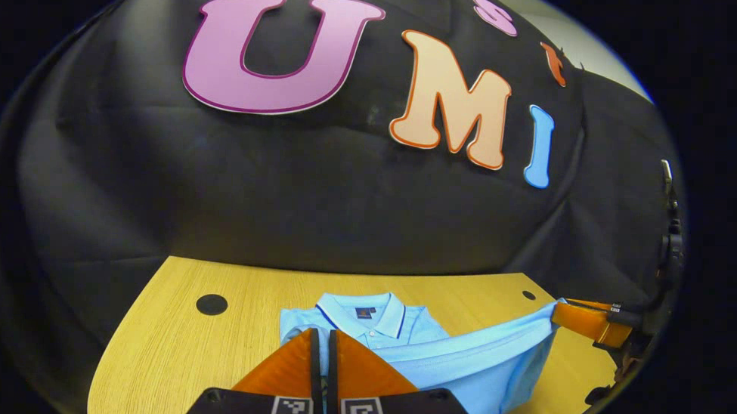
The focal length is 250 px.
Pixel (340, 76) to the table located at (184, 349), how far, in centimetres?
about 49.4 cm

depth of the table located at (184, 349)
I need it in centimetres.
about 17.9 cm

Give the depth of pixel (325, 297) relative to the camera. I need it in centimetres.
about 39.0 cm

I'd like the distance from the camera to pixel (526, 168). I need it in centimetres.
about 52.9 cm

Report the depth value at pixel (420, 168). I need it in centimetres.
about 44.5 cm

